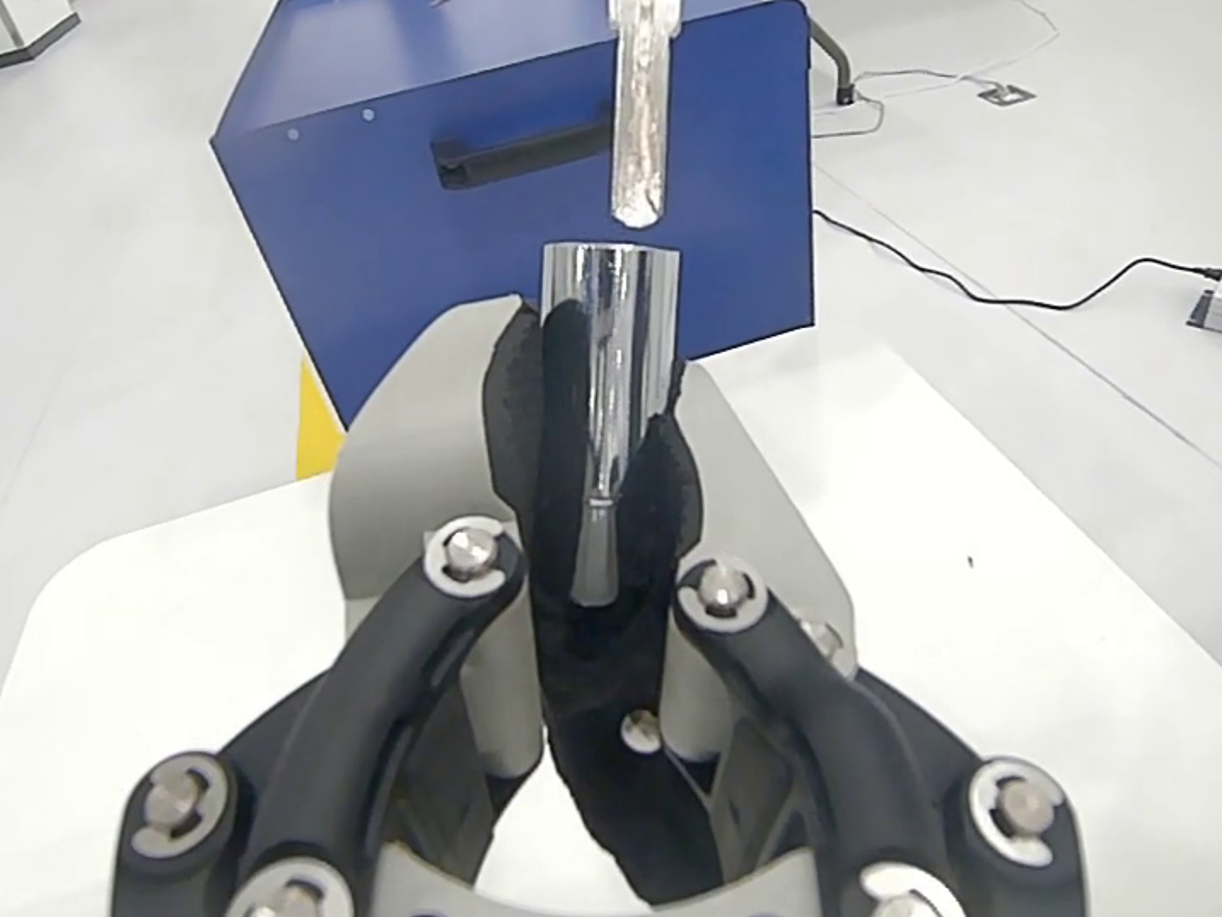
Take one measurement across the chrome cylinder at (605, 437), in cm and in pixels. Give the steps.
Physical size ≈ 5.2 cm
Opposite edges: (600, 605), (611, 245)
Size in pixels = √((611 − 600)² + (605 − 245)²) = 360 px
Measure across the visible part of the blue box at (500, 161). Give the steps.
Physical size ≈ 39.9 cm
Opposite edges: (243, 208), (808, 106)
Size in pixels = √((808 − 243)² + (208 − 106)²) = 574 px
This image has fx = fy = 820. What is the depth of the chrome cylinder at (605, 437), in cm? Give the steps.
Depth = focal length × physical size ÷ size in pixels = 820 × 5.2 ÷ 360 = 11.8 cm
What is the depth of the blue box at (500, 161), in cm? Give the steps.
Depth = focal length × physical size ÷ size in pixels = 820 × 39.9 ÷ 574 = 57.0 cm
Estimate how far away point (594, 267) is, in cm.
12.1
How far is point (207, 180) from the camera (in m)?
2.870
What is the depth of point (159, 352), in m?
1.986
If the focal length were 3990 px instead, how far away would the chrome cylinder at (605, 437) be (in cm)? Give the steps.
Depth = focal length × physical size ÷ size in pixels = 3990 × 5.2 ÷ 360 = 57.6 cm
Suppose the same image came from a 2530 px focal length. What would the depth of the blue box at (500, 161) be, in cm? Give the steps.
Depth = focal length × physical size ÷ size in pixels = 2530 × 39.9 ÷ 574 = 175.9 cm
